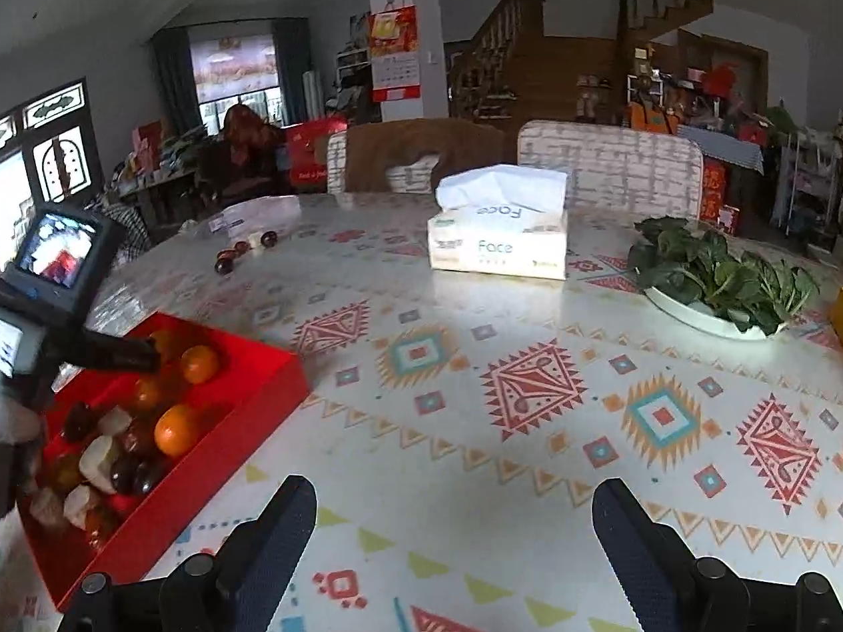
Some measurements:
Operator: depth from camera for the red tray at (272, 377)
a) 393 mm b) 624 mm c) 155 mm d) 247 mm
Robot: d
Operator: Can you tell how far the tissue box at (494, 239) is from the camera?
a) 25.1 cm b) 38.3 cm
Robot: b
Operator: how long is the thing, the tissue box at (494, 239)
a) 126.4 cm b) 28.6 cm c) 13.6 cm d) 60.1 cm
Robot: c
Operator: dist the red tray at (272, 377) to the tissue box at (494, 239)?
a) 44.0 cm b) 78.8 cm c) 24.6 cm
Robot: c
